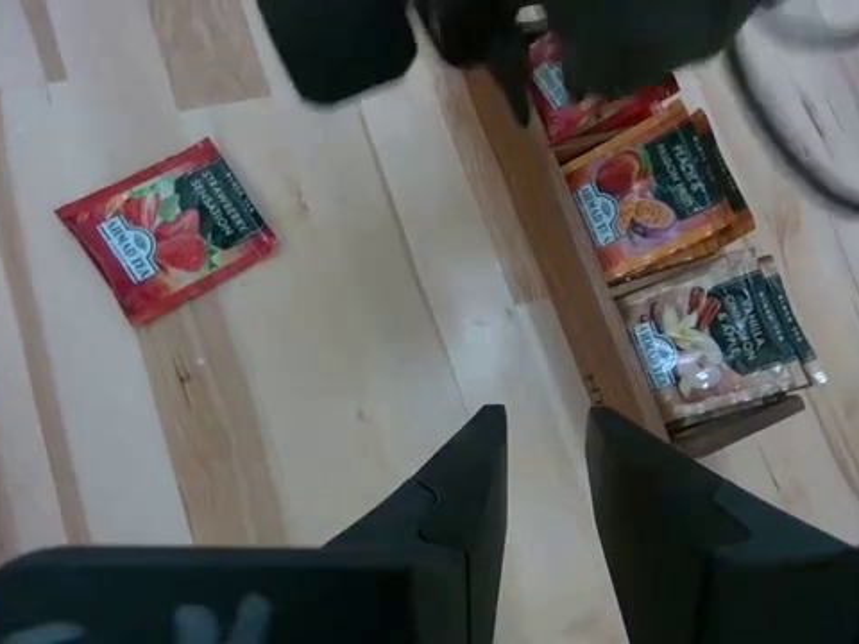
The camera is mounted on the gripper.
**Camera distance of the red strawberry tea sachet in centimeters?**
27.0

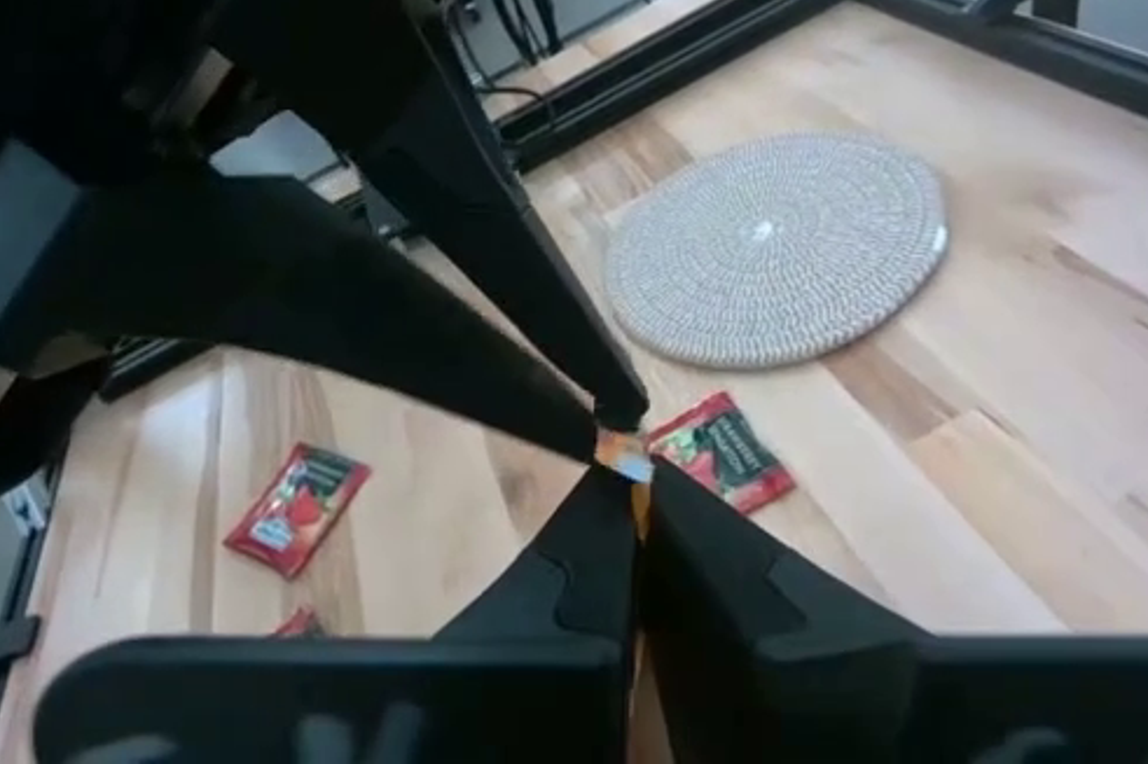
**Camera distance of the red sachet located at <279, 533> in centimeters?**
43.6

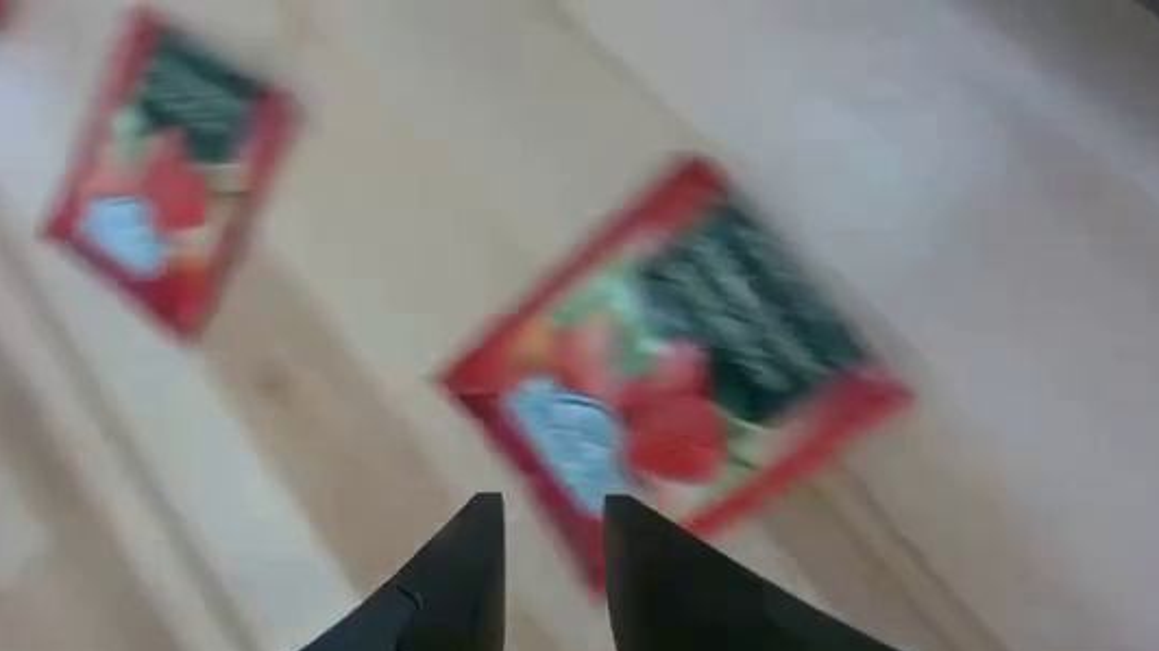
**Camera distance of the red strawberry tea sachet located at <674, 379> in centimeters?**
15.1

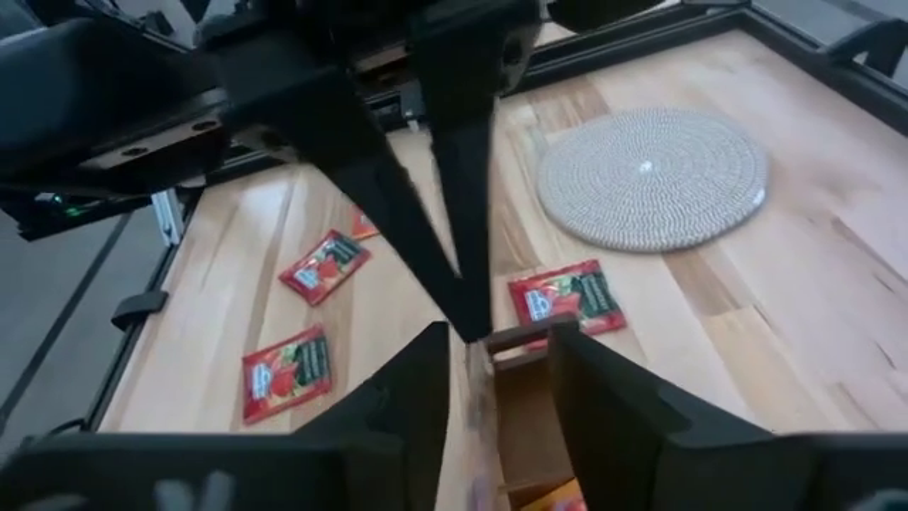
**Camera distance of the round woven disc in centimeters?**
41.3

